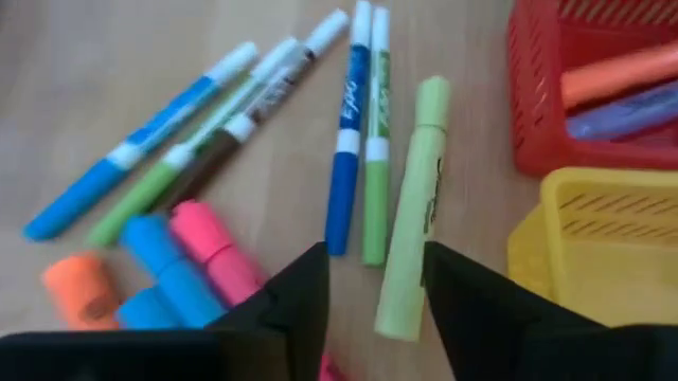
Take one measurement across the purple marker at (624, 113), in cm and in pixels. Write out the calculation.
True span ≈ 1.7 cm
Endpoints: (620, 100), (632, 134)
Span in the image = √((632 - 620)² + (134 - 100)²) = 36 px
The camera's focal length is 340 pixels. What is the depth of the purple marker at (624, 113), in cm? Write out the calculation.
Distance = focal length × true span / span in the image = 340 × 1.7 / 36 = 16.1 cm
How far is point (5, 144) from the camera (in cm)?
17.3
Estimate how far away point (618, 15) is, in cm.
18.2
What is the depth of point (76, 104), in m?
0.18
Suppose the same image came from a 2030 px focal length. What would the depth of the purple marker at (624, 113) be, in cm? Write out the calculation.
Distance = focal length × true span / span in the image = 2030 × 1.7 / 36 = 95.9 cm
